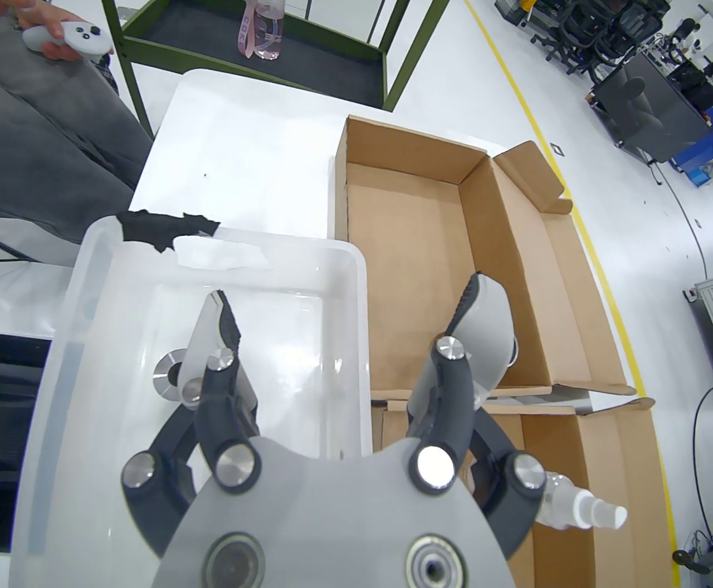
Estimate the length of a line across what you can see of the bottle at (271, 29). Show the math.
Physical size ≈ 7.2 cm
Edges: (254, 28), (282, 30)
Size in pixels = √((282 - 254)² + (30 - 28)²) = 28 px
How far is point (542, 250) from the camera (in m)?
0.39
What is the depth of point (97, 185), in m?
0.39
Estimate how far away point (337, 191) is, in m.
0.34
